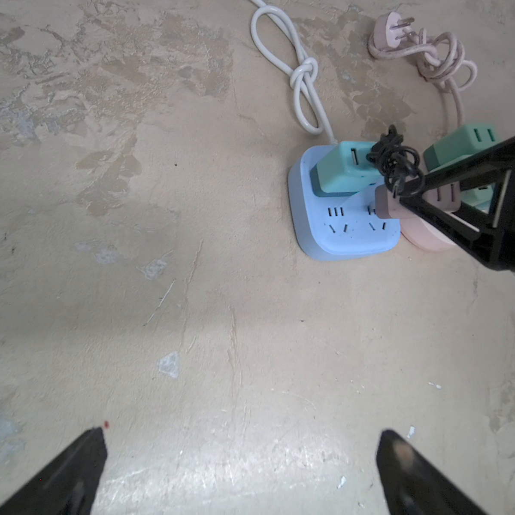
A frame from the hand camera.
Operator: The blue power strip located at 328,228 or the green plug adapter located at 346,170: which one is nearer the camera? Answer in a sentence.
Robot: Looking at the blue power strip located at 328,228 and the green plug adapter located at 346,170, what sits nearer the lens is the green plug adapter.
